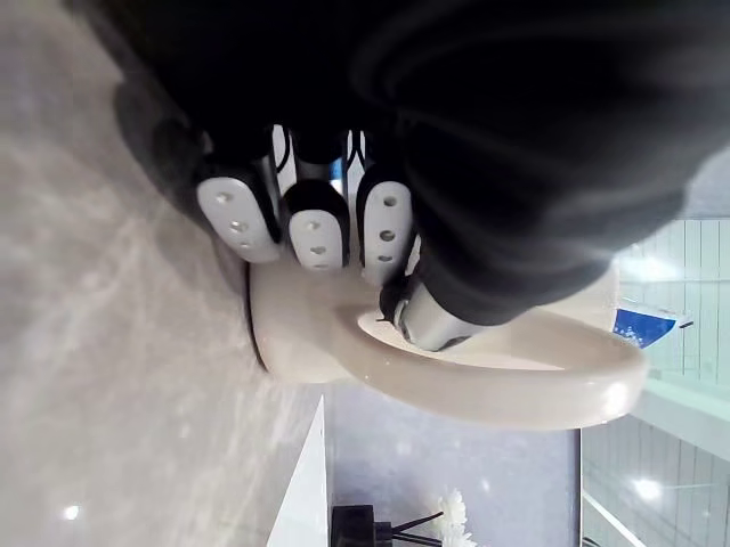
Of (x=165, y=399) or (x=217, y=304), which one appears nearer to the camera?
(x=165, y=399)

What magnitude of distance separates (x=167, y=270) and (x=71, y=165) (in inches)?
1.33

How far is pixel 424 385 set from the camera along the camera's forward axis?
0.399 feet

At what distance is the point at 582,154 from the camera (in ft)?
0.161

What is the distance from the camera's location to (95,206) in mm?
68

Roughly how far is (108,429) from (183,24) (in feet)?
0.269

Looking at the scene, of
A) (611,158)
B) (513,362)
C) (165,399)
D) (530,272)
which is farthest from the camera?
(513,362)

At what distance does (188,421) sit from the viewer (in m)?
0.103

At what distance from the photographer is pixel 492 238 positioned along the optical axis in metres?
0.066

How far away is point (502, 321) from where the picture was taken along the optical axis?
0.306 feet

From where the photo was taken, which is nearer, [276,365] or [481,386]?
[481,386]

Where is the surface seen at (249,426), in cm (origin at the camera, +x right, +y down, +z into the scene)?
(-5.5, 6.2, 15.1)

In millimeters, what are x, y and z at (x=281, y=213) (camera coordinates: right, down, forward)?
(-29, -22, 105)

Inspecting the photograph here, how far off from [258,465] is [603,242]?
0.167m

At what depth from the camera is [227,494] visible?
13.2cm

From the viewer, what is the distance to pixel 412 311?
0.109m

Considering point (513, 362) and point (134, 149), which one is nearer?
point (134, 149)

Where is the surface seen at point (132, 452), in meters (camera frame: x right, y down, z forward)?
(-0.056, 0.039, 0.081)

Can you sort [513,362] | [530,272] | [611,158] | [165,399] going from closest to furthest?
1. [611,158]
2. [530,272]
3. [165,399]
4. [513,362]

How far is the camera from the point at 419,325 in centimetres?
10.9

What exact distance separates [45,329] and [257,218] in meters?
0.052

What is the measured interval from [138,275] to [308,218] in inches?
1.69

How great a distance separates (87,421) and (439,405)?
9.7 centimetres
